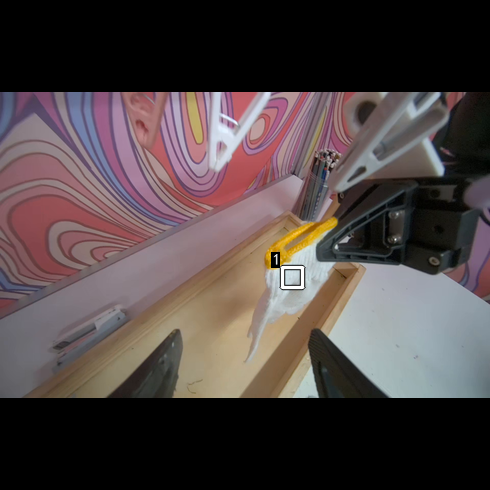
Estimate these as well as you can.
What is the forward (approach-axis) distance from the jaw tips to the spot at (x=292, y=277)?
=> Approximately 2.5 in
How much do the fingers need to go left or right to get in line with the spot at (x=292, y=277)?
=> Right: 1.7 in
